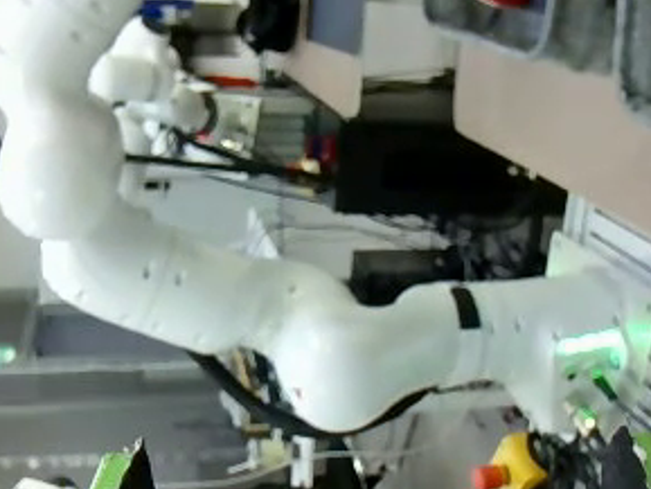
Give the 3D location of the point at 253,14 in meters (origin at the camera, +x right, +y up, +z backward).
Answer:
(-0.219, 0.703, -2.474)

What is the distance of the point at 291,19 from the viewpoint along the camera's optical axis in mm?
2403

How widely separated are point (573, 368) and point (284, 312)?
32.3 cm

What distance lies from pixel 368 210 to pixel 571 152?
1.251m

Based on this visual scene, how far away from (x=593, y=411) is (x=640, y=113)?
462 mm

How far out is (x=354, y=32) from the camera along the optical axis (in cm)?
190.1

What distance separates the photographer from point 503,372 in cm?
88.8

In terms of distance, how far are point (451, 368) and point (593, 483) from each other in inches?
9.84

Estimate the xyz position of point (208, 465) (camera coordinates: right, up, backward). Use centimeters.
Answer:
(-67.4, -127.5, -465.8)

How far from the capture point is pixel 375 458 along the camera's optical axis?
387.0 centimetres

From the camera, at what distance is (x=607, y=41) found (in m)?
0.629

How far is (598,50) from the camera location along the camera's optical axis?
0.631 m

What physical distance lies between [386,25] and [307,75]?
127.3 cm

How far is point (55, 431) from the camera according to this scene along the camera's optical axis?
4651 mm

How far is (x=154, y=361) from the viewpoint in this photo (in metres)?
5.424

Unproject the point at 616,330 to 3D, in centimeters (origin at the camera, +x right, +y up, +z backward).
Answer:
(32.3, -9.5, -88.4)

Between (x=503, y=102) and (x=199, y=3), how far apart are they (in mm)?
5746

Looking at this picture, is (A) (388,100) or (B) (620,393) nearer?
(B) (620,393)

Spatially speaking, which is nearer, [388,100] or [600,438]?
[600,438]

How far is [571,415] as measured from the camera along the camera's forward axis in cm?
91.0
